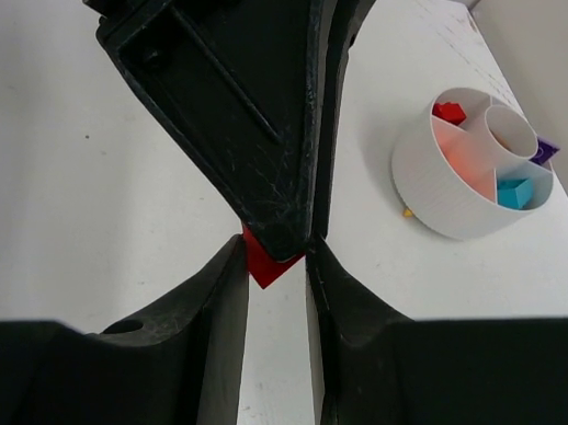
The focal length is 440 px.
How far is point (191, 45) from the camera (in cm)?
12.7
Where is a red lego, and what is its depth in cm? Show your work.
Pixel: (451, 112)
Opposite edges: (434, 104), (465, 118)
Span in pixels = sqrt((465 - 434)**2 + (118 - 104)**2) = 34 px
Physical span ~ 3.5 cm
Depth = focal length * physical span / span in pixels = 440 * 3.5 / 34 = 45.3 cm
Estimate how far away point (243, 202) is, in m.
0.130
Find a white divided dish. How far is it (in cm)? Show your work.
Pixel: (449, 167)
Opposite edges: (406, 206), (529, 125)
Span in pixels = sqrt((529 - 406)**2 + (206 - 125)**2) = 147 px
Physical span ~ 14.3 cm
Depth = focal length * physical span / span in pixels = 440 * 14.3 / 147 = 42.8 cm
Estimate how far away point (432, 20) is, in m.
0.687
